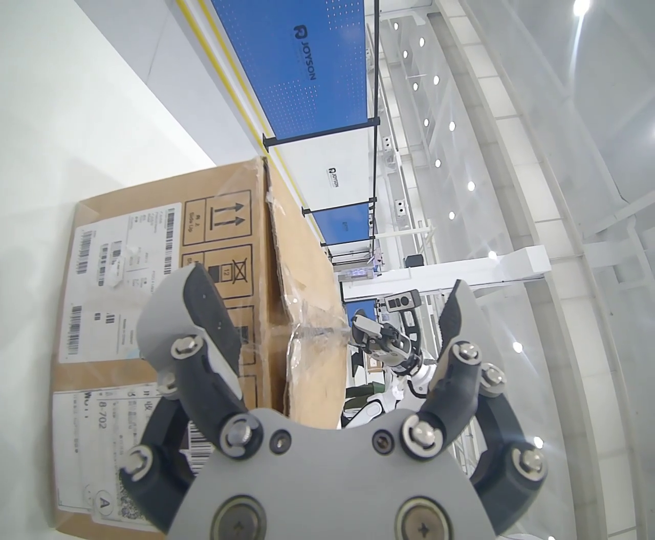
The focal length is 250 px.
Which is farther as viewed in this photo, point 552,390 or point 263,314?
point 552,390

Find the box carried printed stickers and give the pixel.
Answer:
(120, 287)

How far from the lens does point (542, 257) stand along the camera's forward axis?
498.9cm

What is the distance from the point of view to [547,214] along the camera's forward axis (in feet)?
16.72

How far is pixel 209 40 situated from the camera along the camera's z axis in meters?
1.48

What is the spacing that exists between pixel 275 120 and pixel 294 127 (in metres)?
0.18

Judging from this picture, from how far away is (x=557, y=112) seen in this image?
179.60 inches

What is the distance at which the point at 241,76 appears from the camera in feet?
5.90

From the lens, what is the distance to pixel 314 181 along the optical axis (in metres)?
3.04

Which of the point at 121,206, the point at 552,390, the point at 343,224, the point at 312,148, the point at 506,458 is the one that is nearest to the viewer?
the point at 506,458

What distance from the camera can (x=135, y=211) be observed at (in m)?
0.17

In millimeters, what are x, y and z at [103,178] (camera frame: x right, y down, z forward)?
(-207, -83, 207)

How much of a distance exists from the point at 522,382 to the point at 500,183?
4.88 metres

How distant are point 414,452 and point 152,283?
0.18m

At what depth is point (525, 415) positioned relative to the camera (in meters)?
5.30

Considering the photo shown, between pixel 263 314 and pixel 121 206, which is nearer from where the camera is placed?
pixel 263 314

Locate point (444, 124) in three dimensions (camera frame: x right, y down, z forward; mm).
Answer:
(3168, -4215, 6885)

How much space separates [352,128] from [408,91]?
682.1 cm
